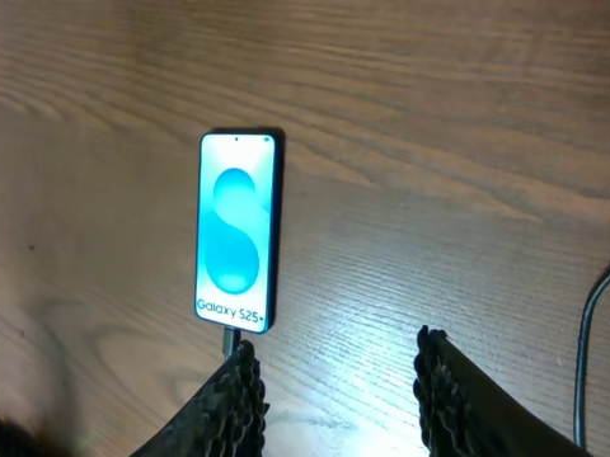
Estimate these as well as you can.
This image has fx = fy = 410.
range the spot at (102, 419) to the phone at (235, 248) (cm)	26.3
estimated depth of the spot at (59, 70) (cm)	43.1
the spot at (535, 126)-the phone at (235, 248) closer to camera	spot at (535, 126)
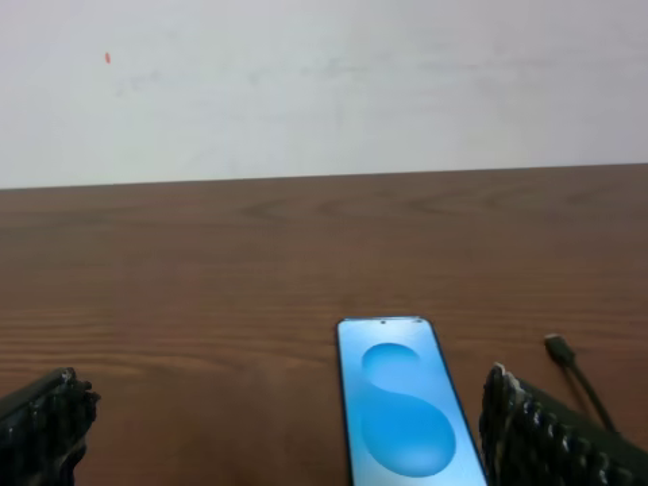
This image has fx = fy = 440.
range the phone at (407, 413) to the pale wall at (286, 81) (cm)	42.3
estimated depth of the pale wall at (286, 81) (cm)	54.8
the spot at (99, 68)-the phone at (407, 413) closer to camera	phone at (407, 413)
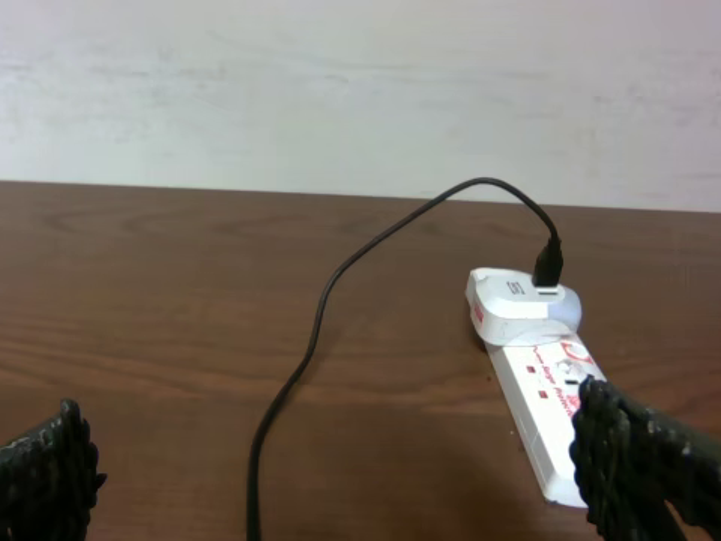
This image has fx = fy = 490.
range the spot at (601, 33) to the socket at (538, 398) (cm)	43.7
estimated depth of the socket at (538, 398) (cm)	30.0
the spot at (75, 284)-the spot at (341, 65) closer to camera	spot at (75, 284)
